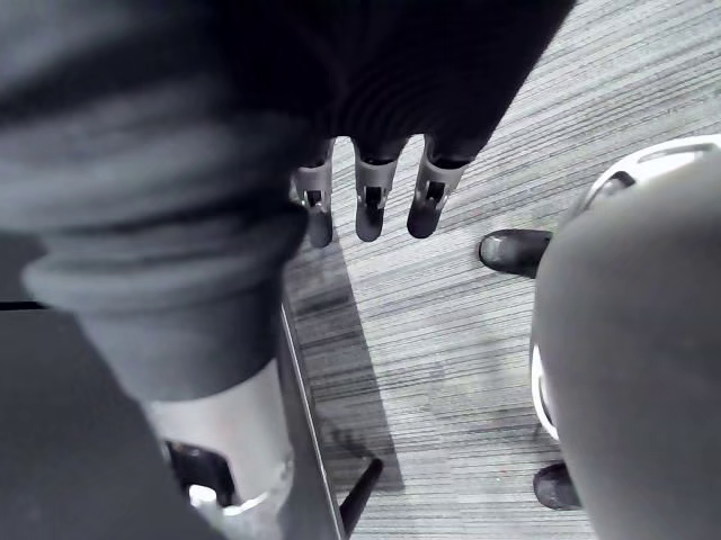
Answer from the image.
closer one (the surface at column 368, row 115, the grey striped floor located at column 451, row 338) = the surface at column 368, row 115
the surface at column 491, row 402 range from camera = 55.0cm
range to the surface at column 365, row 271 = 62.3cm
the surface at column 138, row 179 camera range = 3.9cm
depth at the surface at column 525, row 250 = 47.8cm
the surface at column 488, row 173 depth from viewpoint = 52.4cm
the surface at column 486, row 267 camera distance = 54.0cm
